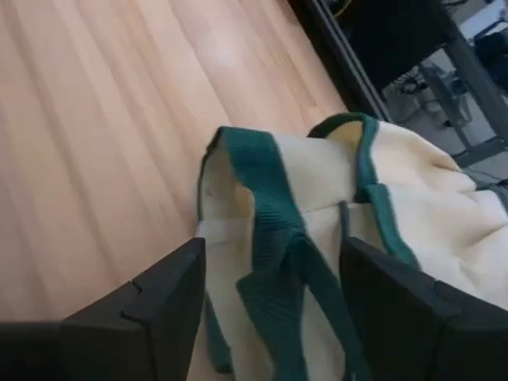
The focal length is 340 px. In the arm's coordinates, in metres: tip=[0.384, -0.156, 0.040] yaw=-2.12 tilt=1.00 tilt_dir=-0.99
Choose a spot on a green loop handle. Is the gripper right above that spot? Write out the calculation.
Green loop handle: at (271, 243)
Spot straight below the gripper: (257, 259)
Error right in the image ≈ 0.004 m
Error up in the image ≈ 0.006 m
Image right, in the arm's axes = (cos(yaw), sin(yaw)) = (cos(-2.12), sin(-2.12)) = (-0.522, -0.853)
Image up, in the arm's axes = (-sin(yaw), cos(yaw)) = (0.853, -0.522)
Move = error right * image right + error up * image up = 0.004 * (-0.522, -0.853) + 0.006 * (0.853, -0.522) = (0.003, -0.007) m
New position = tip + move = (0.384, -0.156) + (0.003, -0.007) = (0.387, -0.163) m
Length of the move = sqrt(0.003^2 + (-0.007)^2) = 0.008 m
Lined up (within 0.02 m)? 0.008 < 0.02, so yes
